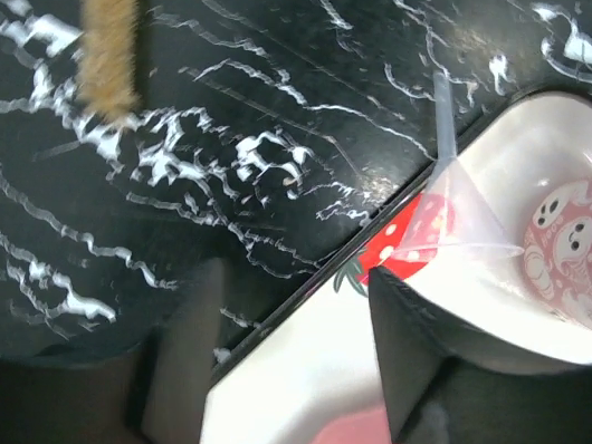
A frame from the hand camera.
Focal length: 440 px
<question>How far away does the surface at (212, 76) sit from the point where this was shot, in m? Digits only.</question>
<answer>0.25</answer>
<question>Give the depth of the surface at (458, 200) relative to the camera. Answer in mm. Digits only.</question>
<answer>243</answer>
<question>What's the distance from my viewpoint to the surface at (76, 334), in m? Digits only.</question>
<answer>0.26</answer>
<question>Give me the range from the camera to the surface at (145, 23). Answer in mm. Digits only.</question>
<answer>253</answer>
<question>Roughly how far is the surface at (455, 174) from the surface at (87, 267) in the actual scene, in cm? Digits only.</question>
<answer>22</answer>
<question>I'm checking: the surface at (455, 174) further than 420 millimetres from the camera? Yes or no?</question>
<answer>No</answer>
